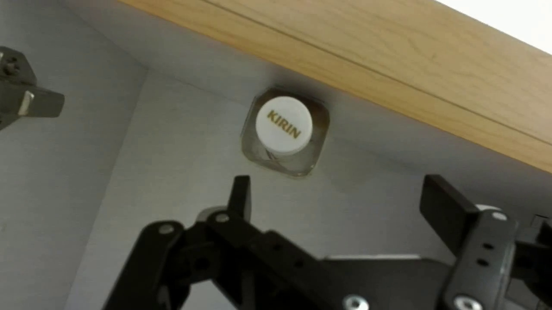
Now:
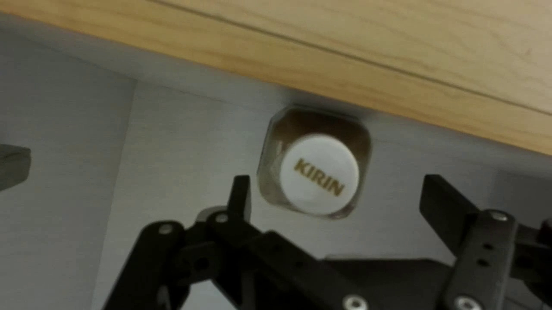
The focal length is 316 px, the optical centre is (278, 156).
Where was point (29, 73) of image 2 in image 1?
[67, 41]
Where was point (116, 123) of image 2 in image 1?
[124, 103]
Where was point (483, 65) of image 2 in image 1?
[400, 60]
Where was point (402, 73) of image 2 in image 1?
[342, 59]
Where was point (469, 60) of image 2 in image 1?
[391, 55]
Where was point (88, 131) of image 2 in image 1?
[101, 102]
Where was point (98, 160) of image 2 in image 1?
[104, 131]
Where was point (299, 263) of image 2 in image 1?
on the gripper
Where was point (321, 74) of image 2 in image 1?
[284, 51]
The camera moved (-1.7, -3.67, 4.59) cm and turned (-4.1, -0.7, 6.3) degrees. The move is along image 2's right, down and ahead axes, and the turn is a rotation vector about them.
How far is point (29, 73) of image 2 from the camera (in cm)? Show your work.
In image 1: (67, 41)
Lens distortion: small
Corrected for the turn = (67, 41) rotated by (4.1, 0.7, -6.3) degrees = (54, 40)
Parallax in y = 40 - 73 = -33 px
Pixels from centre = 40 - 156 = -116 px
Depth = (focal length * move down - pixels from centre * move ahead) / parallax = (316 * (-3.67) - (-116) * 4.59) / (-33) = (-1159.72 - (-532.44)) / (-33) = -627.28 / (-33) = 19.0 cm
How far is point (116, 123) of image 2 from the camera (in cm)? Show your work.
In image 1: (124, 103)
Lens distortion: small
Corrected for the turn = (124, 103) rotated by (4.1, 0.7, -6.3) degrees = (121, 97)
Parallax in y = 97 - 123 = -26 px
Pixels from centre = 97 - 156 = -59 px
Depth = (focal length * move down - pixels from centre * move ahead) / parallax = (316 * (-3.67) - (-59) * 4.59) / (-26) = (-1159.72 - (-270.81)) / (-26) = -888.91 / (-26) = 34.2 cm
